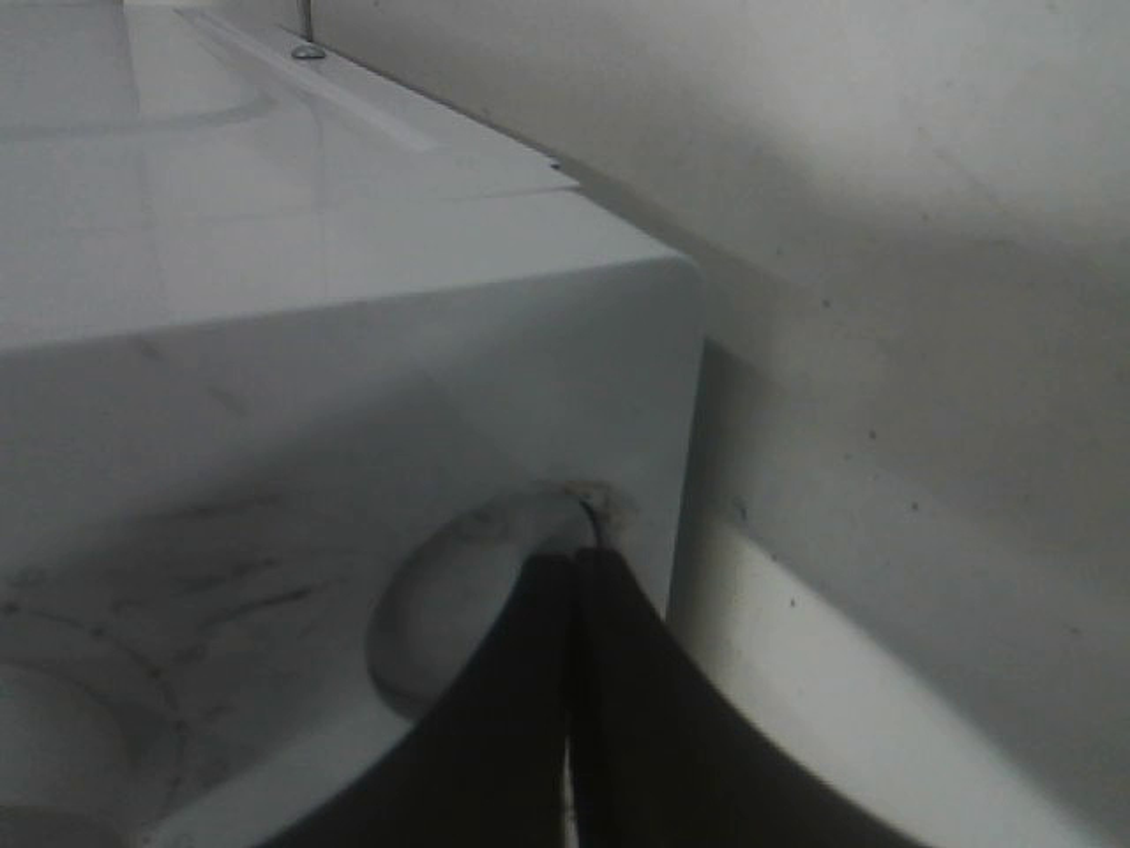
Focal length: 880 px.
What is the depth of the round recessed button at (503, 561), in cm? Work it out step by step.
True size ≈ 3.6 cm
Edge pixels: (369, 672), (599, 483)
Size in the image = sqrt((599 - 369)^2 + (672 - 483)^2) = 298 px
Depth = focal length * true size / size in the image = 880 * 3.6 / 298 = 10.6 cm
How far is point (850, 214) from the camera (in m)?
0.113
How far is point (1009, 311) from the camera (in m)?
0.096
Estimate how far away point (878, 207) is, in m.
0.109
